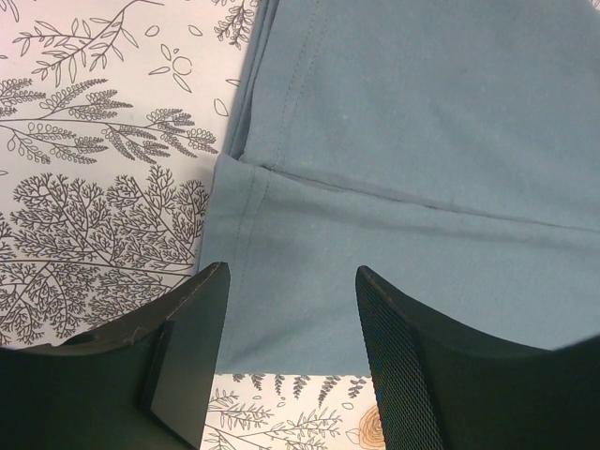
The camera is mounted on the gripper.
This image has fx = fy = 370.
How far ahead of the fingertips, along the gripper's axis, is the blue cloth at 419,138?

Roughly 0.088 m.

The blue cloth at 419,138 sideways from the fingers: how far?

0.072 m right or so.

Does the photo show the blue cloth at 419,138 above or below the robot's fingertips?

In the photo, the blue cloth at 419,138 is above the robot's fingertips.

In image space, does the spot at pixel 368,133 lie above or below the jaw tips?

The spot at pixel 368,133 appears above the jaw tips in the photo.

